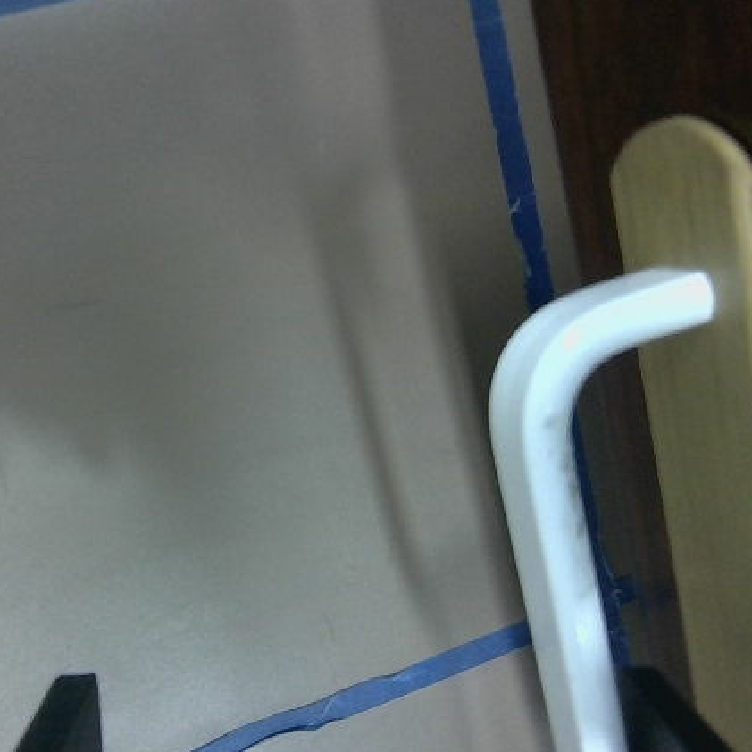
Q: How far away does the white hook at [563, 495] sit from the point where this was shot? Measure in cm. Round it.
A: 17cm
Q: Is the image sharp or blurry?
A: It is somewhat soft and blurry.
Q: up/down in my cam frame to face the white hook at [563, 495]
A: up
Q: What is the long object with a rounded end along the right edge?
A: It is a light-coloured strip that looks like wood.
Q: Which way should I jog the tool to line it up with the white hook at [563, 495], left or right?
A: right
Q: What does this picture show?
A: A close view of a bent white bar beside a rounded wooden strip, over a pale surface marked with blue tape, with dark gripper tips at the bottom edge.
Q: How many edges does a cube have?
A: Twelve edges
